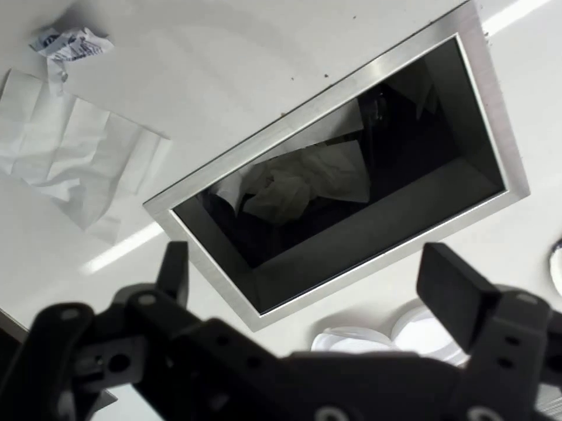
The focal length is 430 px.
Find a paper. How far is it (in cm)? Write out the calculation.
Position in the image: (64, 145)
Edge pixels: (48, 195), (92, 104)
Apparent span = sqrt((92 - 48)^2 + (195 - 104)^2) = 101 px
True span ≈ 8.2 cm
Depth = focal length * true span / apparent span = 430 * 8.2 / 101 = 34.9 cm
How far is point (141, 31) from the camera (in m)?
0.299
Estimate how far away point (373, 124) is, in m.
0.588
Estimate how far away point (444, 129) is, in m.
0.475
